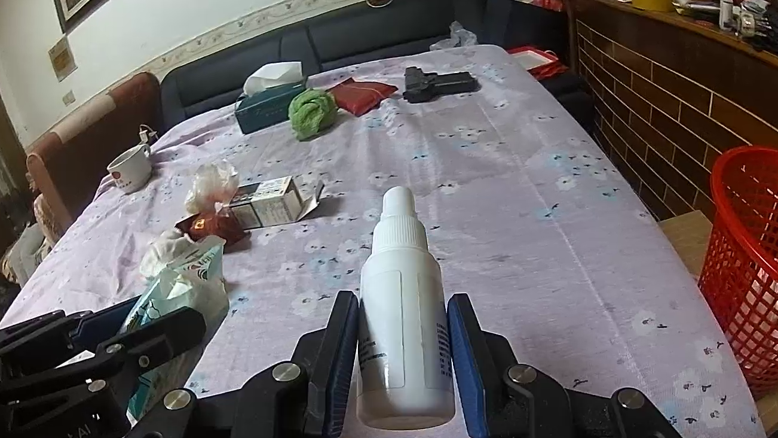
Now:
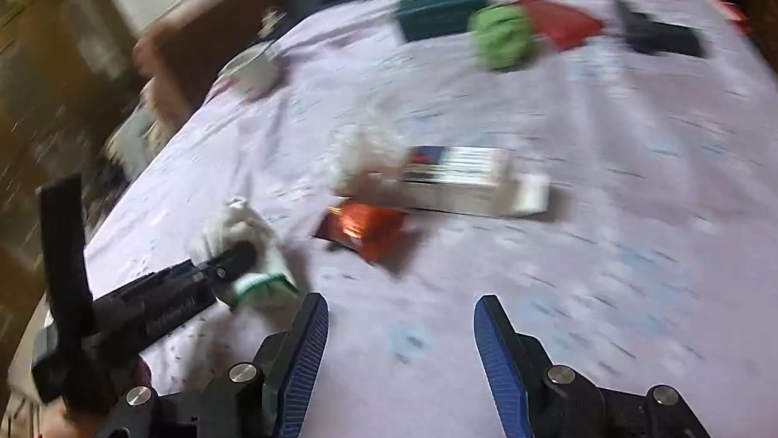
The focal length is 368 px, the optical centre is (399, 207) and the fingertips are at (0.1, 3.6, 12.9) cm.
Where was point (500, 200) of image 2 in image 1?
[295, 210]
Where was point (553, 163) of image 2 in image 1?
[333, 184]
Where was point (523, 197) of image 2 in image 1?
[309, 204]
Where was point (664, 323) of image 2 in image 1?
[412, 249]
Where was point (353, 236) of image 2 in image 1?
[198, 246]
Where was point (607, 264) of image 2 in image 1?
[369, 227]
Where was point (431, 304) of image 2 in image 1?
[251, 277]
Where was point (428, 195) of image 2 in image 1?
[250, 216]
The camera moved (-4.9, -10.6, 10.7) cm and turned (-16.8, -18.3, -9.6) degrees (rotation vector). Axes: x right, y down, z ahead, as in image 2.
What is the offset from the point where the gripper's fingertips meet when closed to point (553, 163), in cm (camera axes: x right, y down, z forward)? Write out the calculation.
In image 1: (333, 184)
Lens distortion: small
Without the rotation = (333, 184) rotated by (16.8, 18.3, 9.6) degrees = (466, 69)
Disparity in y = 69 - 163 = -94 px
Pixels from centre = 69 - 207 = -138 px
Depth = (focal length * move down - pixels from centre * move ahead) / disparity = (368 * (-10.6) - (-138) * 10.7) / (-94) = (-3900.8 - (-1476.6)) / (-94) = -2424.2 / (-94) = 25.8 cm
Right of the camera ≈ 11.5 cm
Down from the camera ≈ -3.3 cm
From the fingertips = (right, down, depth) - fingertips = (11.5, -3.3, 25.8) - (0.1, 3.6, 12.9) = (11.4, -6.9, 12.9) cm
Between the fingers? no
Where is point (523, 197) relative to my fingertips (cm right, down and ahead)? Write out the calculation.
In image 1: (309, 204)
Lens distortion: small
Without the rotation = (309, 204) rotated by (16.8, 18.3, 9.6) degrees = (438, 88)
Disparity in y = 88 - 197 = -109 px
Pixels from centre = 88 - 207 = -119 px
Depth = (focal length * move down - pixels from centre * move ahead) / disparity = (368 * (-10.6) - (-119) * 10.7) / (-109) = (-3900.8 - (-1273.3)) / (-109) = -2627.5 / (-109) = 24.1 cm
Right of the camera ≈ 8.4 cm
Down from the camera ≈ -0.7 cm
From the fingertips = (right, down, depth) - fingertips = (8.4, -0.7, 24.1) - (0.1, 3.6, 12.9) = (8.3, -4.3, 11.2) cm
Between the fingers? no
